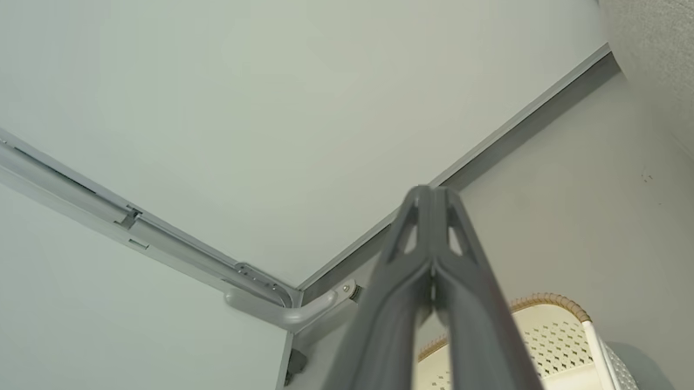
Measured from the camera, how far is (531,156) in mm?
799

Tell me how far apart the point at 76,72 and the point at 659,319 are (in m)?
0.978

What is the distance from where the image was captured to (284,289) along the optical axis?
1119 millimetres

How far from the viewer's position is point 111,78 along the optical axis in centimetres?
81.1

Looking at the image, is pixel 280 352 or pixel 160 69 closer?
pixel 160 69

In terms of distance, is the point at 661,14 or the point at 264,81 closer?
the point at 661,14

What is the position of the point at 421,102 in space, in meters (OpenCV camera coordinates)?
(0.140, -0.174, 0.786)

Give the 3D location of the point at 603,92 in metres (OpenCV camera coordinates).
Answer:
(0.480, -0.192, 0.726)

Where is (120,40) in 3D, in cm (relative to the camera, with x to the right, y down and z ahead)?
(-37.9, -26.3, 76.6)

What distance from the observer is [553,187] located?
27.90 inches

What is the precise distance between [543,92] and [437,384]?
1.768 feet

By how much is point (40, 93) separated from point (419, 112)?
68.7 centimetres

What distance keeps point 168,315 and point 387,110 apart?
557mm

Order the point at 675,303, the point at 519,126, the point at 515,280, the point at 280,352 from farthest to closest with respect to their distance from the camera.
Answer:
the point at 280,352
the point at 519,126
the point at 515,280
the point at 675,303

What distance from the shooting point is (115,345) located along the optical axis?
780 millimetres

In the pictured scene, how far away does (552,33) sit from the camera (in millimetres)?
679

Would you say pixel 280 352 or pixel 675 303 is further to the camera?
pixel 280 352

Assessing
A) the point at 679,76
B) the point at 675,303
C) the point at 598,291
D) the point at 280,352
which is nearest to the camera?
the point at 679,76

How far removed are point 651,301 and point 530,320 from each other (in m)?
0.167

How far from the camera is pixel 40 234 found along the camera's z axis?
2.626 feet

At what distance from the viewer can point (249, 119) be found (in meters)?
0.841

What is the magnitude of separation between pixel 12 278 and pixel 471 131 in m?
0.800

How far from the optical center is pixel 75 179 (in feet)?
3.123
